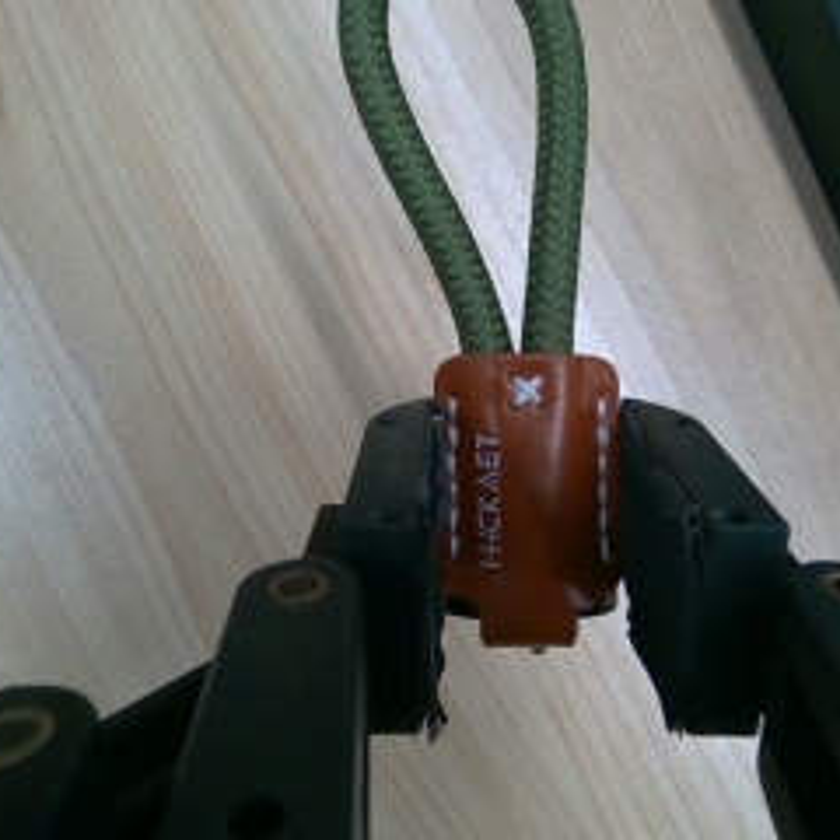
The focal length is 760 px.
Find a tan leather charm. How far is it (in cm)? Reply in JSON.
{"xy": [530, 407], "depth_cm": 9.3}
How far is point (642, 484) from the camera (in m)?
0.088
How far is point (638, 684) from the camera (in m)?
0.193
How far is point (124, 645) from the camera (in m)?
0.185
